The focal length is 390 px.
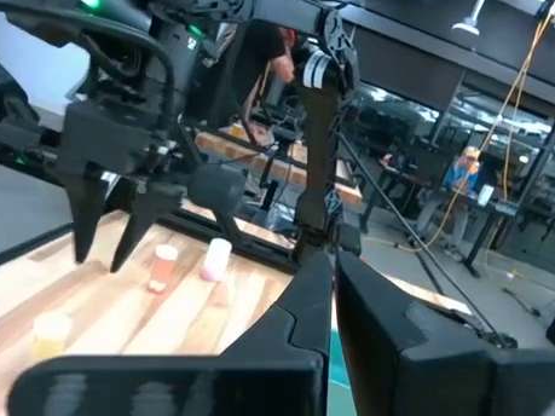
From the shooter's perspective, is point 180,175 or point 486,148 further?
point 486,148

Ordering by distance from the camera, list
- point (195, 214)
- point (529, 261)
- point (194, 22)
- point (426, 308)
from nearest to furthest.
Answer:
point (426, 308)
point (194, 22)
point (195, 214)
point (529, 261)

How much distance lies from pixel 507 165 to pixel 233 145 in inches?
139.31

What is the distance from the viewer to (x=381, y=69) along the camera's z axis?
4.099 meters

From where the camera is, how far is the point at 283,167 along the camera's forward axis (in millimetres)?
1734

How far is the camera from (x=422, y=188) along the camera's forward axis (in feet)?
12.485

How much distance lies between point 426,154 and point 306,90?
11.554 ft

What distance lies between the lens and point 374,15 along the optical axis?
13.069 ft

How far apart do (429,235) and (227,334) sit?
398.8 centimetres

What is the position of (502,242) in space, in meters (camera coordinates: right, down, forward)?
(2.615, 0.400, 4.406)

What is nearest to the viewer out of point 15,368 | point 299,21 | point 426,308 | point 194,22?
point 426,308

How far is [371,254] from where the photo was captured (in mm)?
3407

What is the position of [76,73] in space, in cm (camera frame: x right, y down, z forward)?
(-185.2, -124.8, 371.7)

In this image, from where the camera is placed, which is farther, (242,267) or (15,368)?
(242,267)

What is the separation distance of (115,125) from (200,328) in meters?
0.304

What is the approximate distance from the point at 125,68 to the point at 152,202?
0.102 meters

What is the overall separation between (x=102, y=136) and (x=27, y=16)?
80mm

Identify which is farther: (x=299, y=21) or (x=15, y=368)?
(x=299, y=21)

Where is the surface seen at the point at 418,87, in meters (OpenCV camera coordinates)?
(1.502, -1.279, 4.073)

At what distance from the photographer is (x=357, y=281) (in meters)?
0.088

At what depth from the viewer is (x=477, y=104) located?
4.022 metres

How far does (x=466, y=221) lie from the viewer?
4.009 metres

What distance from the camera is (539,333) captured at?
3.029 m
